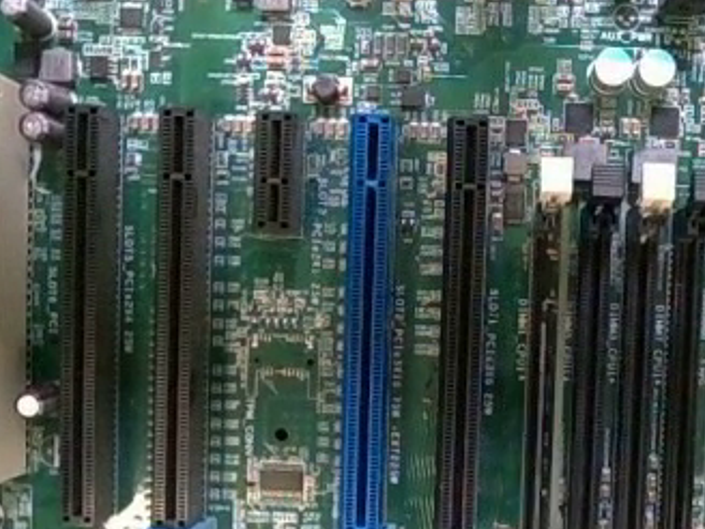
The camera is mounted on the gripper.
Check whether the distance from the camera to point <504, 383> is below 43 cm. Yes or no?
Yes
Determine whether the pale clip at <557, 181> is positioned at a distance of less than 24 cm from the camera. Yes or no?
Yes
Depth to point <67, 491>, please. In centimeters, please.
About 18.4 cm
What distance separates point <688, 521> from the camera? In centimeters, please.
About 17.1 cm
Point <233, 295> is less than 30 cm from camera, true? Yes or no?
Yes
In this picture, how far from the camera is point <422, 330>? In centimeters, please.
About 18.5 cm
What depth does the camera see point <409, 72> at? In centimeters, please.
About 18.9 cm
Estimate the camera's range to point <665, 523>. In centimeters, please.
About 17.3 cm
